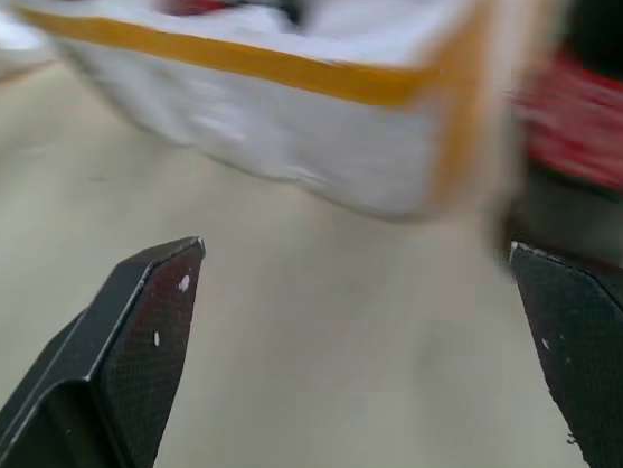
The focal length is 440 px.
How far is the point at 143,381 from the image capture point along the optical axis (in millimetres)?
67

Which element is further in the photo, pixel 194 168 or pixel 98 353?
pixel 194 168

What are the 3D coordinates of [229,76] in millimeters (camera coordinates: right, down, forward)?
(-34, -66, 184)

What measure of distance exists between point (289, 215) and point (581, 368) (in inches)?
7.12

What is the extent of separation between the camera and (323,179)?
0.219 meters

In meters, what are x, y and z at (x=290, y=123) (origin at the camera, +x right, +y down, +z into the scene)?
(-0.009, -0.047, 0.190)

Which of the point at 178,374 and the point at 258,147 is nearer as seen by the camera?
the point at 178,374

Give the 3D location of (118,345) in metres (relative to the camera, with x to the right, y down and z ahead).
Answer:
(-0.027, 0.015, 0.060)

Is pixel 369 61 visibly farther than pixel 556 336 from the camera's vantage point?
Yes

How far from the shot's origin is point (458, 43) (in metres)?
0.156

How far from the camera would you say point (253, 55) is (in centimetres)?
16.7

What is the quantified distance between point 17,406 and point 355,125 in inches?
5.61

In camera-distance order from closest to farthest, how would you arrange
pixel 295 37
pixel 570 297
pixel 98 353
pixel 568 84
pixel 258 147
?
pixel 98 353 → pixel 570 297 → pixel 568 84 → pixel 295 37 → pixel 258 147

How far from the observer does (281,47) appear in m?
0.159

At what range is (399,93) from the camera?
144 mm

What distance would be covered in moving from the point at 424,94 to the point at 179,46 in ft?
0.352

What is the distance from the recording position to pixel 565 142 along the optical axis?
132 millimetres

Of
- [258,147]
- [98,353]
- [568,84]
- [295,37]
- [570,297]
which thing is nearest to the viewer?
[98,353]

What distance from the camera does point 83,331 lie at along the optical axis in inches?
2.40

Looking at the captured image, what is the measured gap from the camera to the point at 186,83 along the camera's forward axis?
0.206 metres

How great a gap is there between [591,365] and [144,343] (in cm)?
7.1

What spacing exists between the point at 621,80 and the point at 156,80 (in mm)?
193
